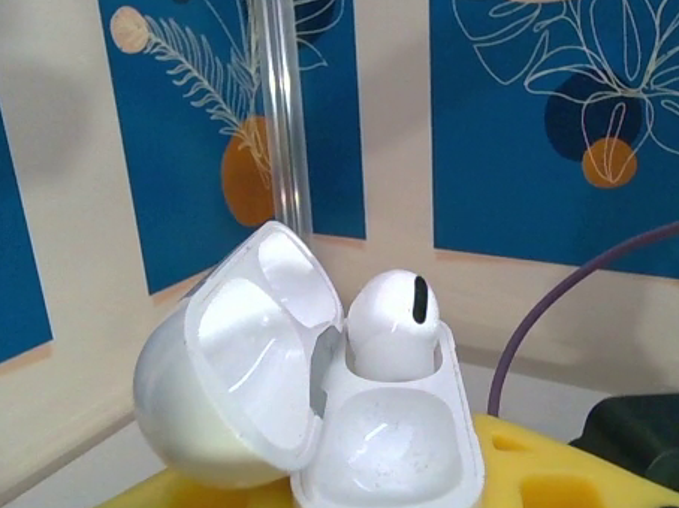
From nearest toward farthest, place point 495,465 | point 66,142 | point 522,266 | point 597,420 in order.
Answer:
point 495,465, point 597,420, point 66,142, point 522,266

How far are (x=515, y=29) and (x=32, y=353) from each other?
0.641 m

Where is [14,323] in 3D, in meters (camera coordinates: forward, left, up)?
(0.599, 0.318, -0.068)

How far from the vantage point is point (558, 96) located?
26.56 inches

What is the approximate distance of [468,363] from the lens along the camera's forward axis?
0.763 meters

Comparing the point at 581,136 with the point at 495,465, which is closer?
the point at 495,465

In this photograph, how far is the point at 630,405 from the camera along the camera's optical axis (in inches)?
8.50

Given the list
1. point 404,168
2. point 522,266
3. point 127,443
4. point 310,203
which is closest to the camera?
point 127,443

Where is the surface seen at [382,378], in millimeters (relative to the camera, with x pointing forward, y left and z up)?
(82, -6, -17)

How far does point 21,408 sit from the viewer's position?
2.028 ft

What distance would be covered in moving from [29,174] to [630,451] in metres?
0.583

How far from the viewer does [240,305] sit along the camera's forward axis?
71 mm

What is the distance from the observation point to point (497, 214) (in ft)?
2.497

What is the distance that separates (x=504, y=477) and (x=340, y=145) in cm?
81.7

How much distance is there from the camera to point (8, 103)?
56.7 cm

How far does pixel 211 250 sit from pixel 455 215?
0.336 metres

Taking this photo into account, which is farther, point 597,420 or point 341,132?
point 341,132

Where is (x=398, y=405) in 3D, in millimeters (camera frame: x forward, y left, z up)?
(71, -7, -18)

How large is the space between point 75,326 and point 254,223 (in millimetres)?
304

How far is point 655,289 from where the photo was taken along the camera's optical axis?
0.678m

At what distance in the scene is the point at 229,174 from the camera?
826 mm

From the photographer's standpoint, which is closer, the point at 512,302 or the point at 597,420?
the point at 597,420

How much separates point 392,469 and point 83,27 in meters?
0.672
